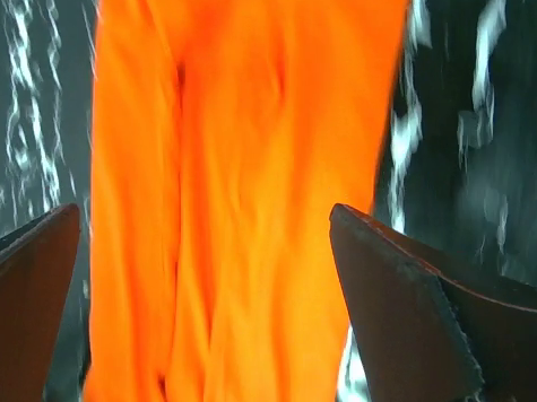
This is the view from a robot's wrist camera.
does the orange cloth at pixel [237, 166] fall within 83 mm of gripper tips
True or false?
false
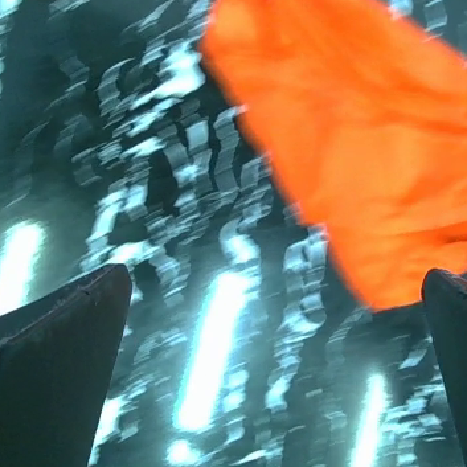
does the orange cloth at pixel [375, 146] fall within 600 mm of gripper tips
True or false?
true
